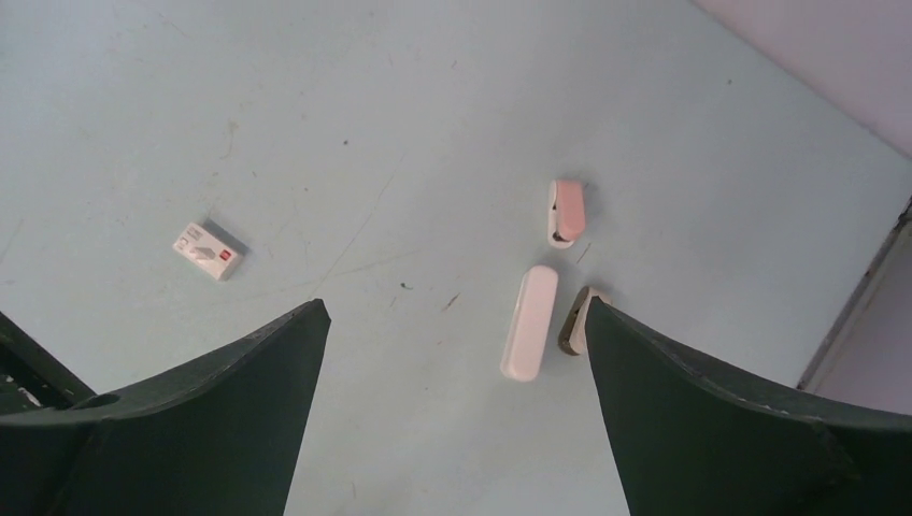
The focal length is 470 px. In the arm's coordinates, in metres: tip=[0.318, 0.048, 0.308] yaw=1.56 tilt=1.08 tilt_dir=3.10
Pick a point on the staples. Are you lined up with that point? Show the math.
Staples: at (209, 252)
Spot straight below the gripper: (437, 334)
Offset right in the image ≈ -0.213 m
Offset up in the image ≈ 0.073 m
Image right, in the arm's axes = (cos(yaw), sin(yaw)) = (cos(1.56), sin(1.56)) = (0.011, 1.000)
Image up, in the arm's axes = (-sin(yaw), cos(yaw)) = (-1.000, 0.011)
Move = offset right × image right + offset up × image up = -0.213 × (0.011, 1.000) + 0.073 × (-1.000, 0.011) = (-0.075, -0.212) m
Target = tip + move = (0.318, 0.048) + (-0.075, -0.212) = (0.243, -0.164) m
Length of the move = √((-0.075)² + (-0.212)²) = 0.225 m
Lined up (within 0.02 m)? 0.225 ≥ 0.02, so no
